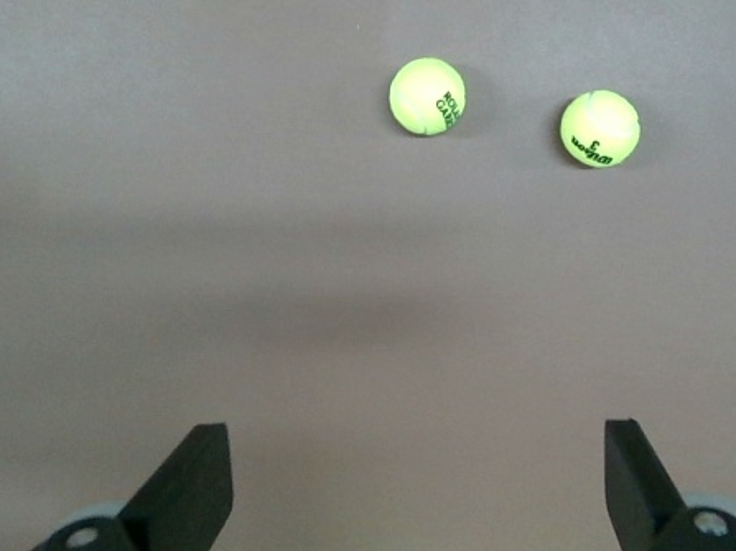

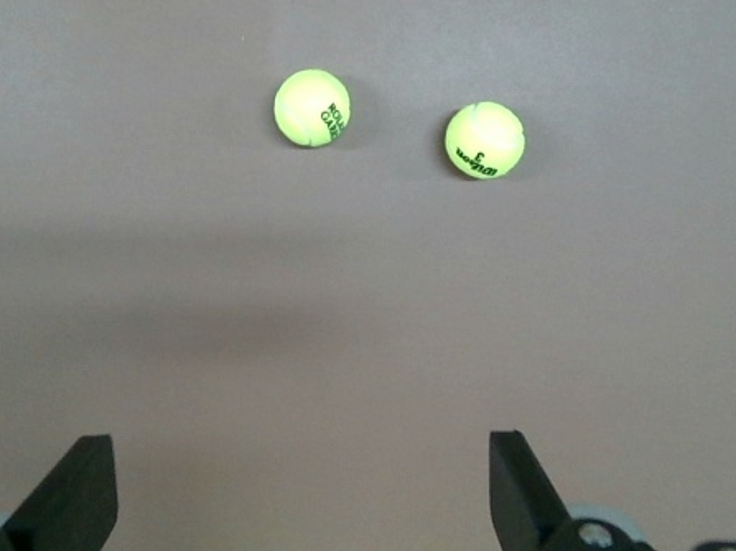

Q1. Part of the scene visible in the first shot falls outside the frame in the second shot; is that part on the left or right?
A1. left

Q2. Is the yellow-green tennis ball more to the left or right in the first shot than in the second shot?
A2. right

